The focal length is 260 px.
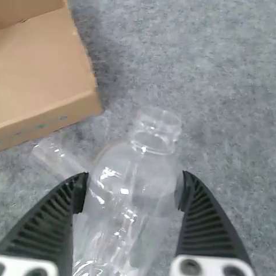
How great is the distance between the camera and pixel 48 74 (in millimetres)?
284

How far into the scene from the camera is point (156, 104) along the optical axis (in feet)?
0.88

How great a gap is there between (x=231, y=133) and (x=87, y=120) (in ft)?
0.47

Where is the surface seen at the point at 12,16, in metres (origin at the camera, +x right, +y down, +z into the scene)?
(-0.145, -0.141, 0.294)

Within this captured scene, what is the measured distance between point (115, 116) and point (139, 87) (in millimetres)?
40

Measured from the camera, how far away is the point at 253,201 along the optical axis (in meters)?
0.25

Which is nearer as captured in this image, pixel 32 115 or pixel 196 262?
pixel 196 262

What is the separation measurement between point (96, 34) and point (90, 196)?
0.724 ft

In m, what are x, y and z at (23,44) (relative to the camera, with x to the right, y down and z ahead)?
(-0.133, -0.108, 0.296)

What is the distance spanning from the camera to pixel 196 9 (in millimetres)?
287

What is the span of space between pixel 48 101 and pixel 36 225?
210 millimetres

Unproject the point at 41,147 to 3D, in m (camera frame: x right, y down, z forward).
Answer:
(-0.103, 0.011, 0.271)

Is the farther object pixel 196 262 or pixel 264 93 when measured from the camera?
pixel 264 93

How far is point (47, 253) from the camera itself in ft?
0.27

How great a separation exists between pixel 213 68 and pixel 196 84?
2.5 centimetres

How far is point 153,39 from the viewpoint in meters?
0.28

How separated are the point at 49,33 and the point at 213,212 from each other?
276 mm

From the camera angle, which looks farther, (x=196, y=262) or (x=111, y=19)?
(x=111, y=19)

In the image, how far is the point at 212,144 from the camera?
0.26m

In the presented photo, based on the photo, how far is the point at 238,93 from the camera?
0.872ft

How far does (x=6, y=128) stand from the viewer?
0.23 m
